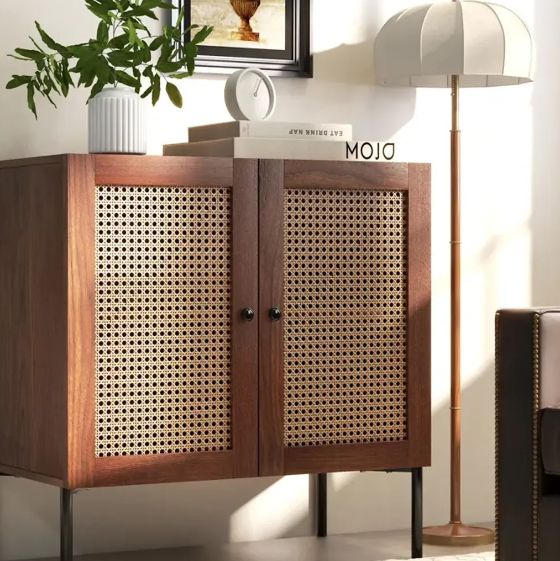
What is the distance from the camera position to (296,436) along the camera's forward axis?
438 centimetres

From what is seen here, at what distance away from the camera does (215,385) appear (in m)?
4.26

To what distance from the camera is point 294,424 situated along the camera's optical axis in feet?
14.4

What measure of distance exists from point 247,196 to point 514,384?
33.8 inches

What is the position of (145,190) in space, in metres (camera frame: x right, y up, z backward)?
(-0.29, 0.20, -4.14)

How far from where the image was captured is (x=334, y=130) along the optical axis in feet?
14.9

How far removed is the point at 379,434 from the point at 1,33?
1323 millimetres

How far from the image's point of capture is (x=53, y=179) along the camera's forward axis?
4.09 m

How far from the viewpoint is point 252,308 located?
4288mm

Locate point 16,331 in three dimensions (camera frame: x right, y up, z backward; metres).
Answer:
(-0.60, -0.12, -4.34)

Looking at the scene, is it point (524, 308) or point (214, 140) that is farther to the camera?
point (214, 140)

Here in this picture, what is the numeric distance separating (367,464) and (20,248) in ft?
3.15

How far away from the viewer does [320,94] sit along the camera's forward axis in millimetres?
5166

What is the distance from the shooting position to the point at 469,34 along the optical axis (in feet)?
15.5

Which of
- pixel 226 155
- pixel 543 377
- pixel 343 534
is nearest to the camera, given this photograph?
pixel 543 377

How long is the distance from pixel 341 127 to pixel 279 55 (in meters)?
0.56

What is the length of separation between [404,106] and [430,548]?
1263mm

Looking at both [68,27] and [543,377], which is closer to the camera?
[543,377]

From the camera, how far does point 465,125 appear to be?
5458 millimetres

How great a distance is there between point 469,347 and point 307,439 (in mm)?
1198

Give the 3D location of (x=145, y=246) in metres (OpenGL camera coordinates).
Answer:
(-0.29, 0.07, -4.15)

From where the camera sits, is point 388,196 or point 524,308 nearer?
point 524,308

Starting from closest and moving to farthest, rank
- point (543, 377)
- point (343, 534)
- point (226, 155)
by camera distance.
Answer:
point (543, 377) < point (226, 155) < point (343, 534)
